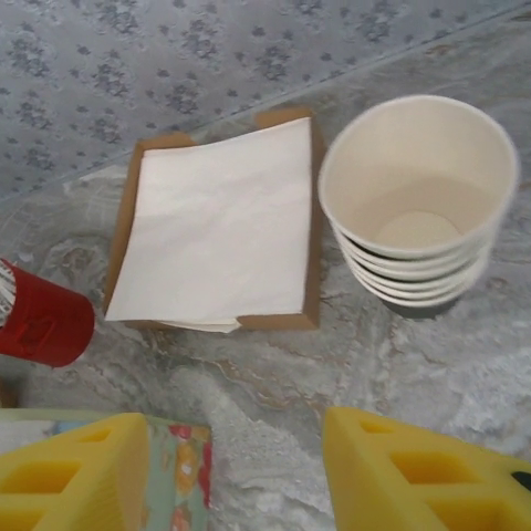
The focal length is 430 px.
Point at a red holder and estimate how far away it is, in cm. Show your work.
Location: (47, 329)
Edge pixels: (16, 356), (48, 282)
Size in the image = √((48 − 16)² + (356 − 282)²) = 81 px
Physical size ≈ 8.2 cm
Depth = focal length × physical size / size in the image = 430 × 8.2 / 81 = 43.5 cm
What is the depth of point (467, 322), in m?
0.349
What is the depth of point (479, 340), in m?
0.341
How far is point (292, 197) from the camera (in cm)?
40.6
